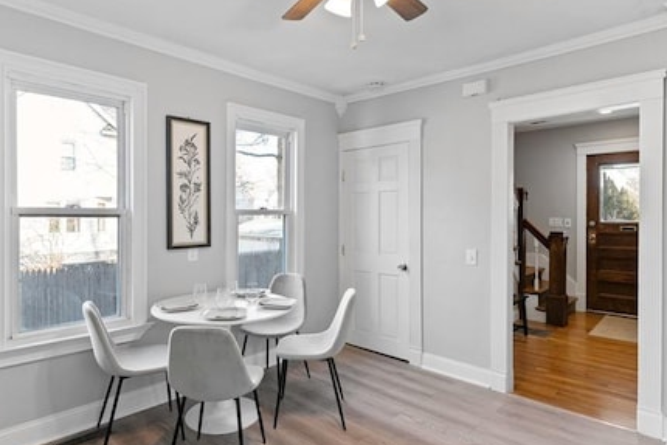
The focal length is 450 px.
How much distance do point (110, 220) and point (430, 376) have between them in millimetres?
2774

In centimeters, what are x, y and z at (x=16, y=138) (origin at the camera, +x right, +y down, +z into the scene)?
(-183, -48, 251)

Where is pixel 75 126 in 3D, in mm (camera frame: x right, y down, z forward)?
(-1644, -608, 2801)

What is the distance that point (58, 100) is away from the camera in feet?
8.95

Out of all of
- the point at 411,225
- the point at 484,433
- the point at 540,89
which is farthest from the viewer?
the point at 411,225

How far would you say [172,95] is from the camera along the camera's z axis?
323 centimetres

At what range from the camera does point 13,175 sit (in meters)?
2.49

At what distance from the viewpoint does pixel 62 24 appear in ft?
8.79

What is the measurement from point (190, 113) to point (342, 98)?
5.68 feet

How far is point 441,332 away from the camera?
12.7 feet

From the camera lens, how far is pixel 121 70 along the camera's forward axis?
116 inches

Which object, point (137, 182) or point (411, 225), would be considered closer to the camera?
point (137, 182)

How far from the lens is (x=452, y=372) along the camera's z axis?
148 inches

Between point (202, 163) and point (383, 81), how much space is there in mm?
1790

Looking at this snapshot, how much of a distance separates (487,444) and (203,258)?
90.8 inches

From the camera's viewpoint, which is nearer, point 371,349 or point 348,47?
point 348,47

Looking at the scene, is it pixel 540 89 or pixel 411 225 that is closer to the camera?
pixel 540 89

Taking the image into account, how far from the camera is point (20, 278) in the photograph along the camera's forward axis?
254 cm

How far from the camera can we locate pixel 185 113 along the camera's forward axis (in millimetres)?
3300

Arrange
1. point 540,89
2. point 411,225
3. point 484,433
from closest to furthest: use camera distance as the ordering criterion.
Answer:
1. point 484,433
2. point 540,89
3. point 411,225

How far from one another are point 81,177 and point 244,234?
1.38m

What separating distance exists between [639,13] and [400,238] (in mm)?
2281

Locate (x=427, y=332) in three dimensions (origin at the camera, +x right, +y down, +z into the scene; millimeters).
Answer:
(814, 971, 3962)
